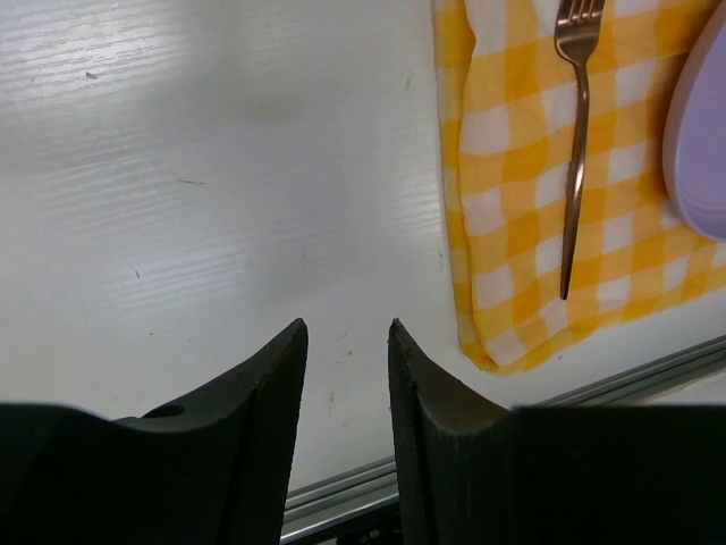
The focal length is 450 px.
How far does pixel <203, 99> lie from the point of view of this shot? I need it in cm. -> That's 19.8 centimetres.
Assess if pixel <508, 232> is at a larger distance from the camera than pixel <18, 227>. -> yes
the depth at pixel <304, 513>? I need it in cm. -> Approximately 35.5 centimetres.
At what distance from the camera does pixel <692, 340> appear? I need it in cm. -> 40.6 centimetres from the camera.
